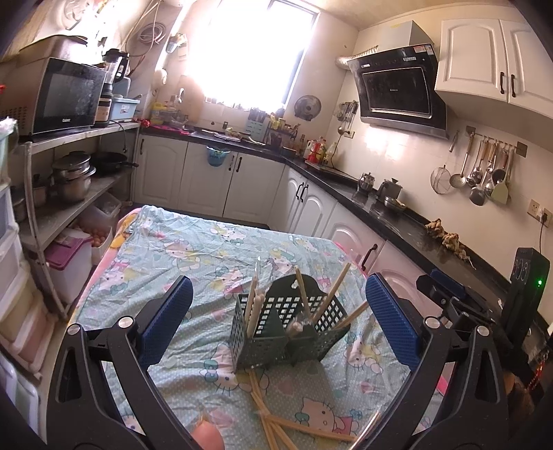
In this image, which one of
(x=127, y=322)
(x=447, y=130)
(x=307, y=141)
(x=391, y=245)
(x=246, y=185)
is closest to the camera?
(x=127, y=322)

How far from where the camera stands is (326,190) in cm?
114.0

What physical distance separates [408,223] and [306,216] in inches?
24.97

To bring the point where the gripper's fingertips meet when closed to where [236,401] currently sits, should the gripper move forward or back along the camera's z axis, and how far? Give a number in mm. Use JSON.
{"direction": "forward", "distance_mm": 98}

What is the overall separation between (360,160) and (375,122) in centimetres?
36.8

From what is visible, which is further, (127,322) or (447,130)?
(447,130)

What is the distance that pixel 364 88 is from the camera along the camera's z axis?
141.0 centimetres

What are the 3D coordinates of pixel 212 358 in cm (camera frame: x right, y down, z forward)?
(-10.6, 22.7, 28.9)

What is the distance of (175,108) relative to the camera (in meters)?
1.605

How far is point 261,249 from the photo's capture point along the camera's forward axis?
64.7cm

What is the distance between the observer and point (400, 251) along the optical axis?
0.656m

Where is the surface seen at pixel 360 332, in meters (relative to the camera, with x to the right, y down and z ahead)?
(0.197, 0.260, 0.424)

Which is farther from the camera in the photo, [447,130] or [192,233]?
[447,130]

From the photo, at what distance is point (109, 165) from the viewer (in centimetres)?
108.4

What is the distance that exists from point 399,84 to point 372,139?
1.941 ft

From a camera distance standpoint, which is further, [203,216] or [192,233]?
[203,216]

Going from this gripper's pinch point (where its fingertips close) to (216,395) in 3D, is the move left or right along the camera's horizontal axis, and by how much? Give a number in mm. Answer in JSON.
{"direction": "left", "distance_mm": 88}

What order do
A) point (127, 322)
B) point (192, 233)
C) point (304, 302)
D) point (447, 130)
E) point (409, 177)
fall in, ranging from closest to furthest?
point (127, 322), point (304, 302), point (192, 233), point (447, 130), point (409, 177)

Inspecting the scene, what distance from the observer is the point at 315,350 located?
0.318 meters

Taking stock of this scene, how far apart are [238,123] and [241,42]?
977mm

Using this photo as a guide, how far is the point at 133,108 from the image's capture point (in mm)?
1130

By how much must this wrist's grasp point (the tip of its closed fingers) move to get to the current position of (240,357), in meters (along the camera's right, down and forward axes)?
(-0.053, 0.166, 0.135)

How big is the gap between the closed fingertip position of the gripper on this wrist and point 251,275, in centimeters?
41.3

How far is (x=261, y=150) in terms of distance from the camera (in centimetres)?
173.4

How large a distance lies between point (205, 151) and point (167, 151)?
12.23 inches

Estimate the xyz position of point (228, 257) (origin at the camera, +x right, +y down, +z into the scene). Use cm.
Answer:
(-12.9, 9.7, 56.0)

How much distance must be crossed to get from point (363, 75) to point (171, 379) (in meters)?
1.967
